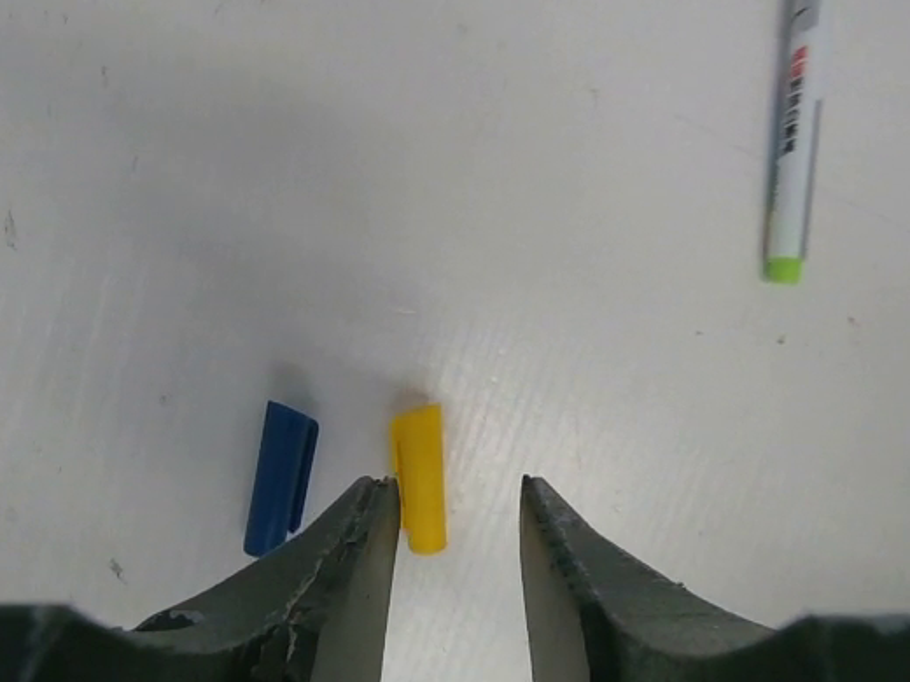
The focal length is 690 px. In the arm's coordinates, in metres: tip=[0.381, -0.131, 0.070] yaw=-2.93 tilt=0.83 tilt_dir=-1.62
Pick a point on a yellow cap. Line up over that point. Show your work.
Yellow cap: pixel (417, 429)
Spot straight below the gripper: (418, 463)
Error right in the image ≈ 0.000 m
Error up in the image ≈ 0.009 m
Image right, in the arm's axes = (cos(yaw), sin(yaw)) = (cos(-2.93), sin(-2.93)) = (-0.978, -0.210)
Image up, in the arm's axes = (-sin(yaw), cos(yaw)) = (0.210, -0.978)
Move = error right · image right + error up · image up = 0.000 · (-0.978, -0.210) + 0.009 · (0.210, -0.978) = (0.002, -0.009) m
Goal = tip + move = (0.381, -0.131) + (0.002, -0.009) = (0.383, -0.140) m
Length of the move = √(0.002² + (-0.009)²) = 0.009 m
Already lined up (within 0.02 m)? 0.009 < 0.02, so yes
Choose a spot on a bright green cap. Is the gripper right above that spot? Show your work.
Bright green cap: pixel (783, 270)
Spot straight below the gripper: (418, 463)
Error right in the image ≈ 0.112 m
Error up in the image ≈ 0.056 m
Image right, in the arm's axes = (cos(yaw), sin(yaw)) = (cos(-2.93), sin(-2.93)) = (-0.978, -0.210)
Image up, in the arm's axes = (-sin(yaw), cos(yaw)) = (0.210, -0.978)
Move = error right · image right + error up · image up = 0.112 · (-0.978, -0.210) + 0.056 · (0.210, -0.978) = (-0.098, -0.078) m
Goal = tip + move = (0.381, -0.131) + (-0.098, -0.078) = (0.283, -0.209) m
Length of the move = √((-0.098)² + (-0.078)²) = 0.125 m
Lined up (within 0.02 m)? 0.125 ≥ 0.02, so no
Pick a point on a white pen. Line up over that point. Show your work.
White pen: pixel (802, 77)
Spot straight below the gripper: (418, 463)
Error right in the image ≈ 0.113 m
Error up in the image ≈ 0.112 m
Image right, in the arm's axes = (cos(yaw), sin(yaw)) = (cos(-2.93), sin(-2.93)) = (-0.978, -0.210)
Image up, in the arm's axes = (-sin(yaw), cos(yaw)) = (0.210, -0.978)
Move = error right · image right + error up · image up = 0.113 · (-0.978, -0.210) + 0.112 · (0.210, -0.978) = (-0.087, -0.133) m
Goal = tip + move = (0.381, -0.131) + (-0.087, -0.133) = (0.294, -0.264) m
Length of the move = √((-0.087)² + (-0.133)²) = 0.159 m
Already lined up (within 0.02 m)? 0.159 ≥ 0.02, so no
